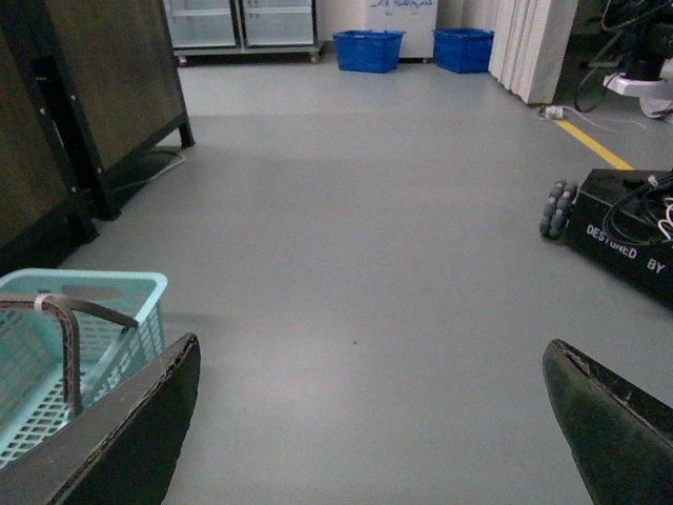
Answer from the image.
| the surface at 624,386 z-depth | 80mm. |
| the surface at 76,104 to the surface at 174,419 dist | 1279mm. |
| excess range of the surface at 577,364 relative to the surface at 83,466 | 26mm. |
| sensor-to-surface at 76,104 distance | 1093mm. |
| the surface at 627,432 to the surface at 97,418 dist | 92mm. |
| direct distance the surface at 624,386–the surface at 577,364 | 9mm. |
